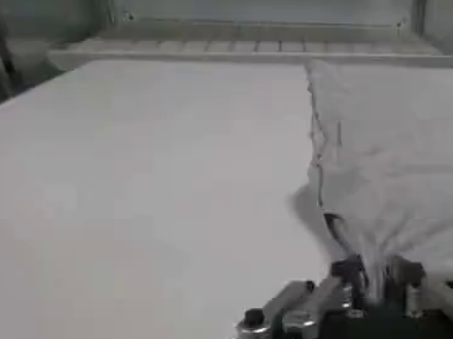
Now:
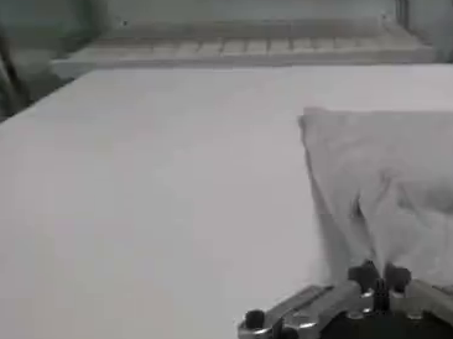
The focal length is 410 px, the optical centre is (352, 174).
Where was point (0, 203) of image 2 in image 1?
out of view
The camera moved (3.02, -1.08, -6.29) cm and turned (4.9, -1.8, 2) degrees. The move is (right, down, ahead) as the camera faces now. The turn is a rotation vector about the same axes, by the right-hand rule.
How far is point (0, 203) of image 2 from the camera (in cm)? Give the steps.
Same point in image 1: out of view, so can't triangulate
Estimated depth ≈ 32.3 cm
